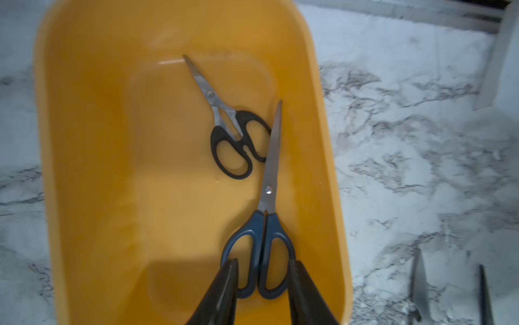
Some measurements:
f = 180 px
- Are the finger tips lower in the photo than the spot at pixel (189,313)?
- no
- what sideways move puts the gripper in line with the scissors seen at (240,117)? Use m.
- 0.021 metres to the left
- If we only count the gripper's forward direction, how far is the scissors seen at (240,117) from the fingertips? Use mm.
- 114 millimetres
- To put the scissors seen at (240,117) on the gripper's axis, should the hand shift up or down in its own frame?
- up
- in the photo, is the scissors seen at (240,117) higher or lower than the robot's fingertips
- higher
